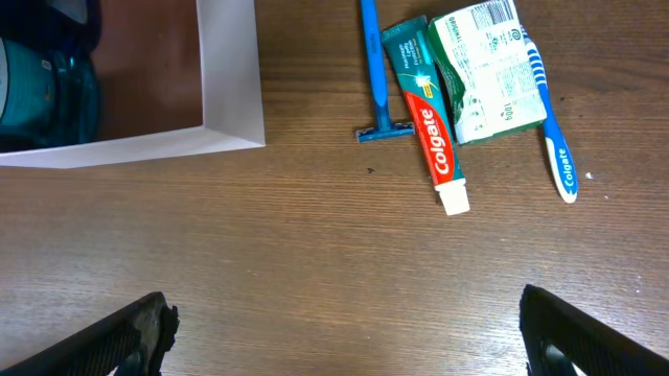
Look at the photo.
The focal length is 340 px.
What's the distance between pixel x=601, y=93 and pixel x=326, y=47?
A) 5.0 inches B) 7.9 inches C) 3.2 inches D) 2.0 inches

B

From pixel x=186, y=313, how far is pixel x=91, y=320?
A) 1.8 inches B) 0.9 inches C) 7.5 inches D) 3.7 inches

D

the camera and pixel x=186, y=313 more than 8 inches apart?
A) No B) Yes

B

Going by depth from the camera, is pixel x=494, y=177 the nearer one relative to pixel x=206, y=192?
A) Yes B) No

A

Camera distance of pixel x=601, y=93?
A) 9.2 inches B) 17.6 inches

A

